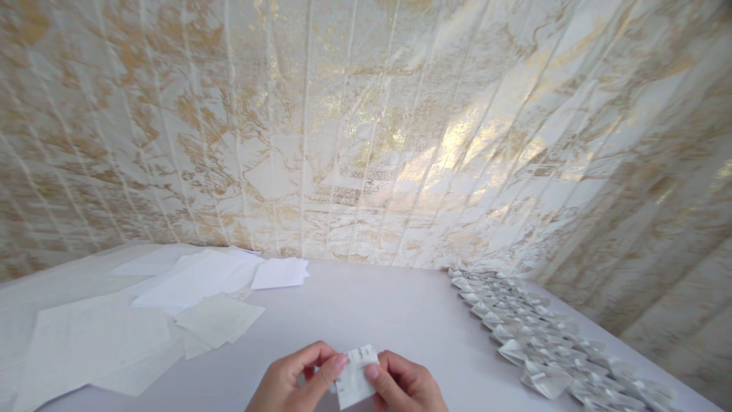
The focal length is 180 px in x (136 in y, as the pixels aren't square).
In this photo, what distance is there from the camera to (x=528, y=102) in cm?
32.7

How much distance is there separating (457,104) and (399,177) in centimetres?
19.4

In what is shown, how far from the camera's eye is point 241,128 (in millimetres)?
347

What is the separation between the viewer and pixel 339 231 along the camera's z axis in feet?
1.537

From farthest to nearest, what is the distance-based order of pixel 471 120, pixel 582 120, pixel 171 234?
pixel 171 234
pixel 582 120
pixel 471 120

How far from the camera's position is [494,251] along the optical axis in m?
0.539

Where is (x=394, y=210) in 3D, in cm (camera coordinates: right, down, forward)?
(6.9, 0.7, 43.7)

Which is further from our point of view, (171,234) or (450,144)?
(171,234)

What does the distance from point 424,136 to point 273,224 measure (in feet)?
1.419

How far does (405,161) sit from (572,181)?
0.441 metres

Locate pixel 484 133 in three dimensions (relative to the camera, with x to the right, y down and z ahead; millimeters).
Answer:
(234, -197, 352)

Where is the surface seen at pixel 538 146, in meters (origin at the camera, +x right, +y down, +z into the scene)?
(0.375, -0.179, 0.391)

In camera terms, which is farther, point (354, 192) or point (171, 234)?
point (171, 234)

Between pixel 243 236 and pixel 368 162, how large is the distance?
417 mm

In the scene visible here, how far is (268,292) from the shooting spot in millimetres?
379

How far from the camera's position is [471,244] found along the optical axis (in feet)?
1.734

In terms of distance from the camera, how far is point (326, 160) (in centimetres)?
37.1

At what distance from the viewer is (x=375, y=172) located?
380 mm

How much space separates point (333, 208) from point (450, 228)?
319 mm

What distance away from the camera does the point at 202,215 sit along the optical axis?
17.46 inches

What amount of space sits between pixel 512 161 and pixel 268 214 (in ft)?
1.927

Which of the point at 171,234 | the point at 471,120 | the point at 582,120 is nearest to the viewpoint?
the point at 471,120

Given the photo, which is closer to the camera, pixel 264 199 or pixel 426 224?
pixel 264 199
